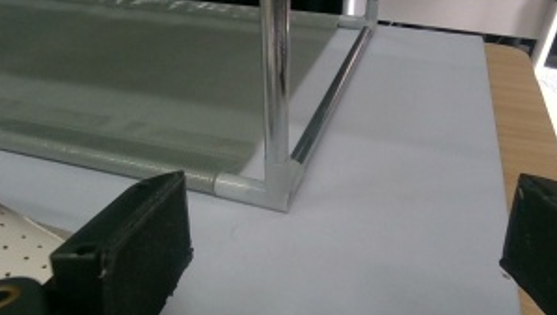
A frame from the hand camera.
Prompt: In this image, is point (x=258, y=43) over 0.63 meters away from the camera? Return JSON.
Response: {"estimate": false}

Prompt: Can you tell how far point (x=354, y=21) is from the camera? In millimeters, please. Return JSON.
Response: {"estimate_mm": 382}

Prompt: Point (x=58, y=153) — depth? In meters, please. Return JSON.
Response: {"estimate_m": 0.22}

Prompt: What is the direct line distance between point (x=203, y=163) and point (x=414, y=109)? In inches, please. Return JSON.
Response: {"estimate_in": 6}

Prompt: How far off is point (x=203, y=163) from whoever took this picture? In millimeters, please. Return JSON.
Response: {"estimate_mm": 212}

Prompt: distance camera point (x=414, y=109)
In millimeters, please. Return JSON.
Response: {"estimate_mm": 263}

